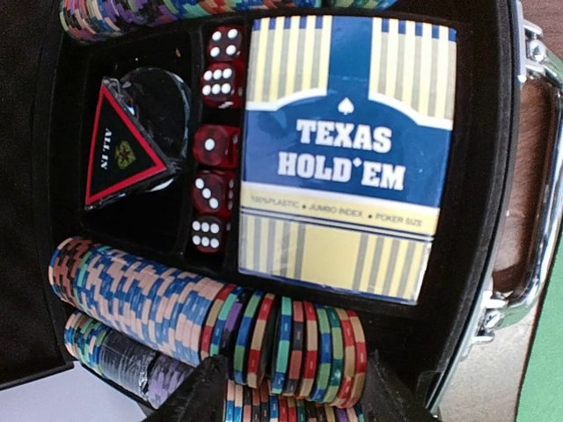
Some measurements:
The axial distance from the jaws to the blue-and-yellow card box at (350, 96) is 1 in.
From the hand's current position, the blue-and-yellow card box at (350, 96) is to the right.
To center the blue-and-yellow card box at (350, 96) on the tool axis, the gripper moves 1 in right and 3 in up.
